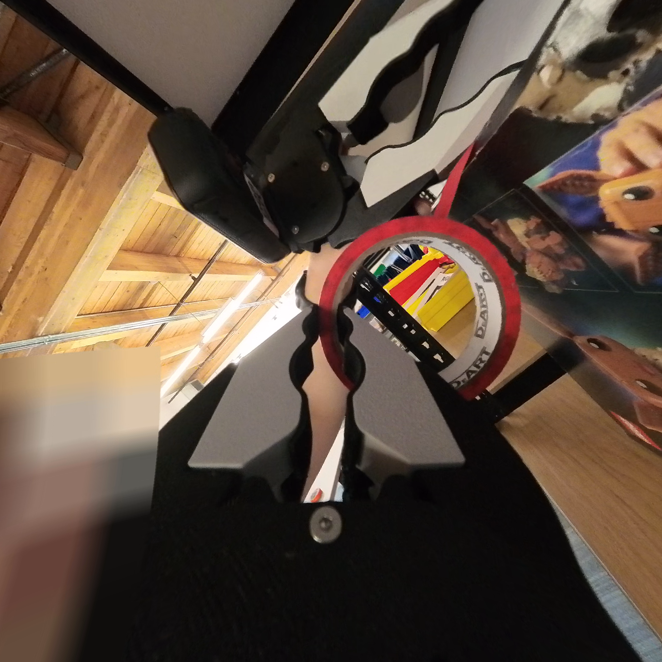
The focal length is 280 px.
What's the depth of the point at [297, 119] in this frame, in cm?
17.8cm

Give me the depth of the point at [613, 535]. Use cm.
22.0cm

In this image, which is closer: the point at [36, 265] or the point at [488, 66]?
the point at [488, 66]

